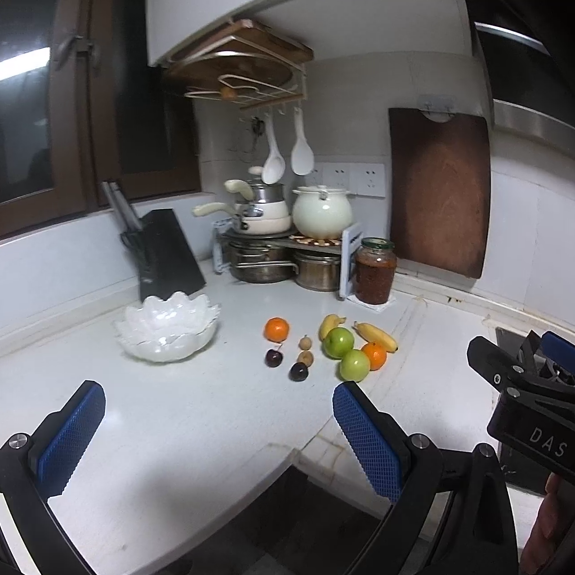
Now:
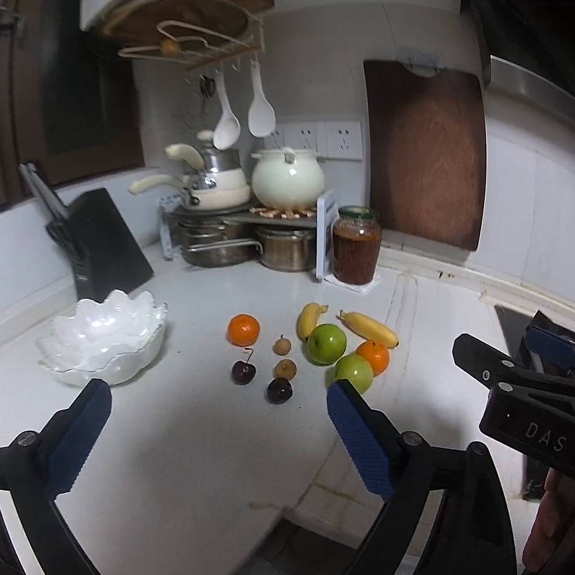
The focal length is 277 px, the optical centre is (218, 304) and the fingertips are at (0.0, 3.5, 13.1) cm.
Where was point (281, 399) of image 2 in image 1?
[299, 377]
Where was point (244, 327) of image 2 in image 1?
[277, 327]
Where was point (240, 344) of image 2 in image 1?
[273, 340]
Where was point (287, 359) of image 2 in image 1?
[307, 351]
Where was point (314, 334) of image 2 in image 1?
[329, 335]
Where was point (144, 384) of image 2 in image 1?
[196, 362]
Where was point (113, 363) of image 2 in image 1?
[176, 342]
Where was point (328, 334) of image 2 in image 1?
[340, 335]
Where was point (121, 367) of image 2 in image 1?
[183, 345]
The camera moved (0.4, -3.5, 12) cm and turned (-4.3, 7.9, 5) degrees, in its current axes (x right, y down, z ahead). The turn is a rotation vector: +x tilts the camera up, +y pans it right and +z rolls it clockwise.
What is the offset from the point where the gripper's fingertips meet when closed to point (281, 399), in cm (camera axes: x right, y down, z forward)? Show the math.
In image 1: (299, 377)
Lens distortion: small
With the camera's turn undone = (299, 377) rotated by (4.3, -7.9, -5) degrees = (263, 348)
Shift in y = 348 − 399 = -51 px
Pixels from centre = 348 − 304 = 44 px
Depth = (focal length × move down − pixels from centre × move ahead) ÷ shift = (277 × (-3.5) − 44 × 12) ÷ (-51) = (-969.5 − 528) ÷ (-51) = -1497.5 ÷ (-51) = 29.4 cm
Right of the camera ≈ 7.0 cm
Down from the camera ≈ 10.8 cm
Offset = (right, down, depth) − fingertips = (7.0, 10.8, 29.4) − (0.0, 3.5, 13.1) = (7.0, 7.3, 16.3) cm
Between the fingers? no
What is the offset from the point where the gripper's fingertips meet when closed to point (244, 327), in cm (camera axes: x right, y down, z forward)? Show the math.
In image 1: (277, 327)
Lens distortion: small
With the camera's turn undone = (277, 327) rotated by (4.3, -7.9, -5) degrees = (239, 302)
Shift in y = 302 − 327 = -25 px
Pixels from centre = 302 − 304 = -2 px
Depth = (focal length × move down − pixels from centre × move ahead) ÷ shift = (277 × (-3.5) − (-2) × 12) ÷ (-25) = (-969.5 − (-24)) ÷ (-25) = -945.5 ÷ (-25) = 37.8 cm
Right of the camera ≈ 3.5 cm
Down from the camera ≈ 3.3 cm
Offset = (right, down, depth) − fingertips = (3.5, 3.3, 37.8) − (0.0, 3.5, 13.1) = (3.5, -0.2, 24.7) cm
Between the fingers? no
